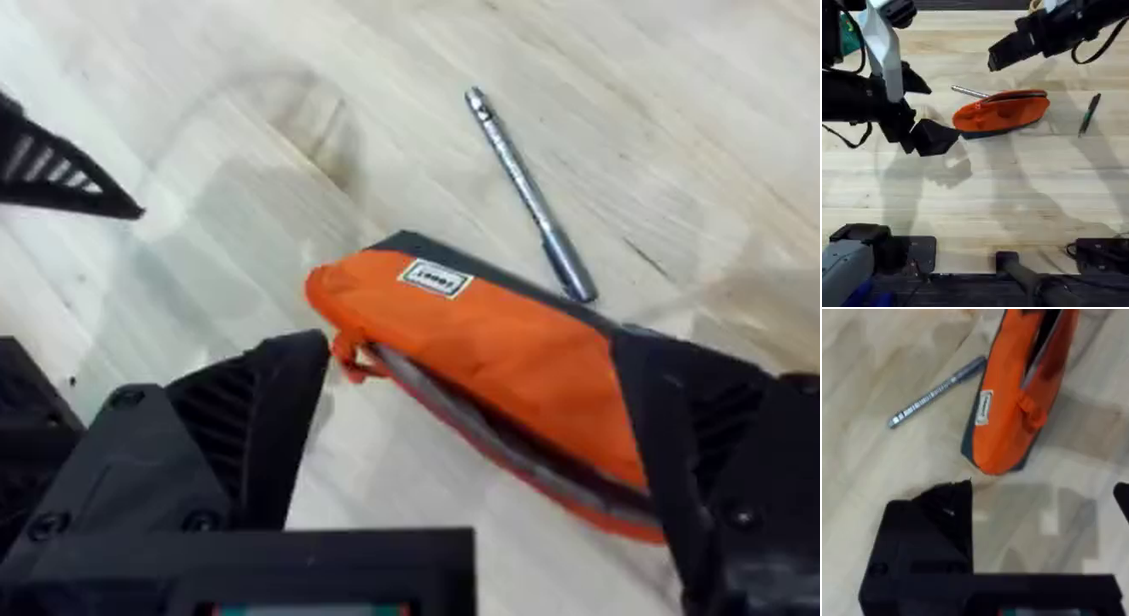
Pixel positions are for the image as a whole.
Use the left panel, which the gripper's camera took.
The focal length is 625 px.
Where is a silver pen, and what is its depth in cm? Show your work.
Position in the image: (530, 196)
Edges: (475, 87), (588, 305)
Apparent size = √((588 - 475)² + (305 - 87)²) = 246 px
Physical size ≈ 14.4 cm
Distance = focal length × physical size / apparent size = 625 × 14.4 / 246 = 36.6 cm
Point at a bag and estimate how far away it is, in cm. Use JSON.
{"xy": [492, 370], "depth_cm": 27.5}
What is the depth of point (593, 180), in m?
0.349
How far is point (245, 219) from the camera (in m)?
0.438
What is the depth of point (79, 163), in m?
0.250
